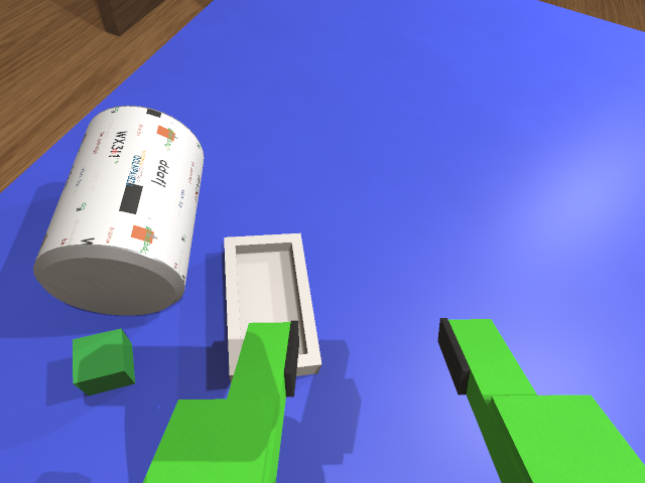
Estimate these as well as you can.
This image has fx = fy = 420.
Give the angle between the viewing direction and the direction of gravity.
~35°
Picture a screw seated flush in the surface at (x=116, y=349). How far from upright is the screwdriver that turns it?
~0°
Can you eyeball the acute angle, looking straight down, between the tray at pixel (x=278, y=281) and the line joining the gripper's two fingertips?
~81°
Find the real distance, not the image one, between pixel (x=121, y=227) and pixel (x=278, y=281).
~10 centimetres
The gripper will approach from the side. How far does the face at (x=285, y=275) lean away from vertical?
~90°
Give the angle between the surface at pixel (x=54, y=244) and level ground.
~31°
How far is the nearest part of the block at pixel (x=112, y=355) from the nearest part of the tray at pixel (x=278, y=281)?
~5 centimetres
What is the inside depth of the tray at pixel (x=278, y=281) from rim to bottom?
~1 centimetre
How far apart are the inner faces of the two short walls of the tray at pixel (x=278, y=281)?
~8 centimetres
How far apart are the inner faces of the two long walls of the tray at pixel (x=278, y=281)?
~4 centimetres
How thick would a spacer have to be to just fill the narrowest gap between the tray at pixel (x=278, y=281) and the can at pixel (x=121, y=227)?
~2 centimetres
